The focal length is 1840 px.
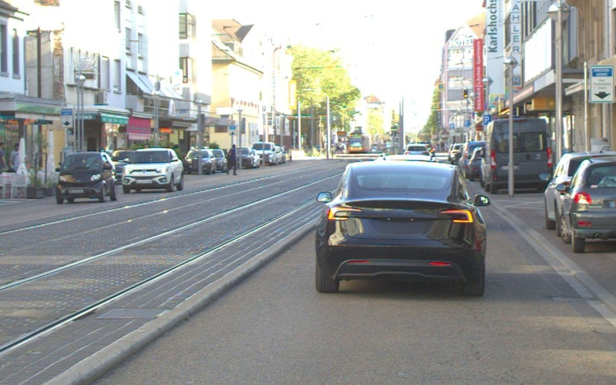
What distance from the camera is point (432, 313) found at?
60.2 ft

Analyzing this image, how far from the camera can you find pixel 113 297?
752 inches

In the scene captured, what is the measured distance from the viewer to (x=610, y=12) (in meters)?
64.4

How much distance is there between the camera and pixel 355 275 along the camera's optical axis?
62.3 ft

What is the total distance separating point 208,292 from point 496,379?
23.1 feet

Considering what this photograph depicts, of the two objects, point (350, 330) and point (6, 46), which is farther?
point (6, 46)

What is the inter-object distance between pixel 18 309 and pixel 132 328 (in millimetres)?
2284

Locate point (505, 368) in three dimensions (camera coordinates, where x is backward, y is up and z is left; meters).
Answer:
(-13.74, -1.29, -1.46)

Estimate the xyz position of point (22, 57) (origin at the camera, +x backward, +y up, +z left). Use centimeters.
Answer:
(-7529, 550, 1170)

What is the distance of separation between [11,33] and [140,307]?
56.9m

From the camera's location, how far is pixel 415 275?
1877cm

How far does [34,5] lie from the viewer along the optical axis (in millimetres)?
78202

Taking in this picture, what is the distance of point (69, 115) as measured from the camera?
250ft

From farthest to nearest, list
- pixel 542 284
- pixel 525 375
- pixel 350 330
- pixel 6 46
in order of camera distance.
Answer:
pixel 6 46
pixel 542 284
pixel 350 330
pixel 525 375

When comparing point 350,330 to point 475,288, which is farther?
point 475,288

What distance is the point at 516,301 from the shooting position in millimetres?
20088

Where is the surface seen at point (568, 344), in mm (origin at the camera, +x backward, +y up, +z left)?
(-15572, -1275, -2198)

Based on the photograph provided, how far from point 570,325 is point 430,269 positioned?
1.95m

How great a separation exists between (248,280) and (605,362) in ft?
25.2

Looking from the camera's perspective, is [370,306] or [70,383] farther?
[370,306]

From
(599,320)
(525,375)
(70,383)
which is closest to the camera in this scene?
(70,383)

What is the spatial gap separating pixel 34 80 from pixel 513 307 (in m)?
59.8

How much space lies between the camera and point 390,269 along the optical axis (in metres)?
18.8
